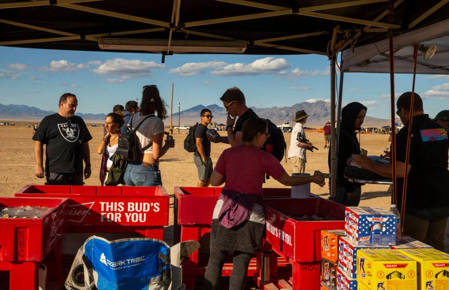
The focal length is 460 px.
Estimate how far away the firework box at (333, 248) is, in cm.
334.8
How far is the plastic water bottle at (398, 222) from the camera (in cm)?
341.6
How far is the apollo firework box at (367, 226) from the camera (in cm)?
307.4
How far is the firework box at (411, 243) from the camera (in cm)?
322.0
